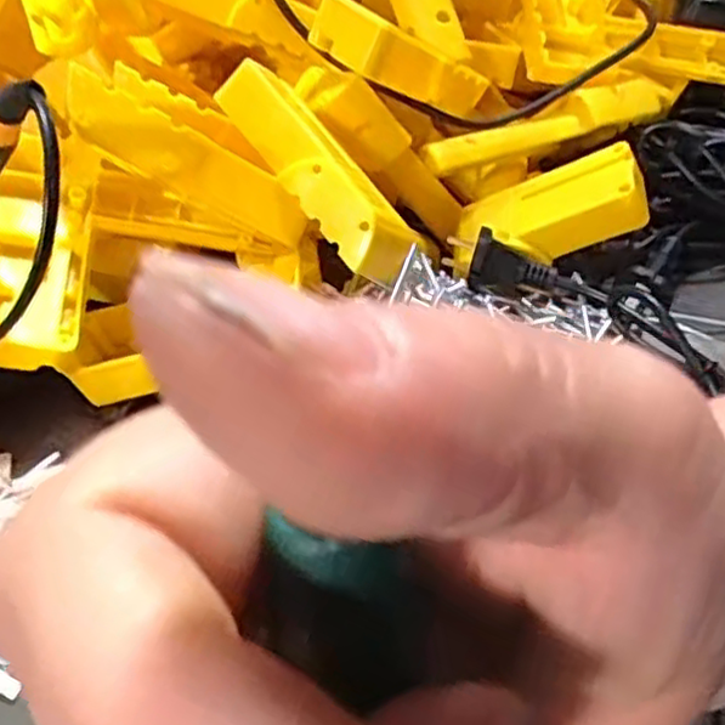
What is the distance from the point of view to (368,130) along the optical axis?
42.9cm

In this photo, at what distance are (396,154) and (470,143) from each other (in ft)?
0.15

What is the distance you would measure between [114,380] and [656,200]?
1.085 ft

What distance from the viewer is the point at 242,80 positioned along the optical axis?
39.1cm

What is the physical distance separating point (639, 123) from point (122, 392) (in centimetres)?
34.3

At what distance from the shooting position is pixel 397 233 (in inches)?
15.56

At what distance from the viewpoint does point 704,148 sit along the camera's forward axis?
0.48m

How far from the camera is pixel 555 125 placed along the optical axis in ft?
1.55

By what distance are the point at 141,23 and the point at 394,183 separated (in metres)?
0.15

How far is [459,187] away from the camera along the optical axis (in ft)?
1.77

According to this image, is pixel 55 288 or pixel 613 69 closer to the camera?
pixel 55 288

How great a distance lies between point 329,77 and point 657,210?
0.21m

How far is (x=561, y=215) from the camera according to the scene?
1.429 feet

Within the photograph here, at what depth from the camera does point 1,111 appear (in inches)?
11.75

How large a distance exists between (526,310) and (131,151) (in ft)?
0.69

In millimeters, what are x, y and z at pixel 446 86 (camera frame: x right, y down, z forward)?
(48, -153, 453)

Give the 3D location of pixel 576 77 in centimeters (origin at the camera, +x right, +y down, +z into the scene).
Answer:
(13.2, -17.3, 48.7)

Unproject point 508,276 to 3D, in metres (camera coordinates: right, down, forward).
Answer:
(0.078, -0.045, 0.417)

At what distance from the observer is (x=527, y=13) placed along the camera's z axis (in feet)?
1.66

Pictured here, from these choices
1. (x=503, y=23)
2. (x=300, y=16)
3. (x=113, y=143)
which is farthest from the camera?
(x=503, y=23)

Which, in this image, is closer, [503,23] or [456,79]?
[456,79]

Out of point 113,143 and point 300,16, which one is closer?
point 113,143

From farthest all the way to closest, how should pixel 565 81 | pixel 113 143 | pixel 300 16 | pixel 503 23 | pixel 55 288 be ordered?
pixel 503 23
pixel 565 81
pixel 300 16
pixel 55 288
pixel 113 143
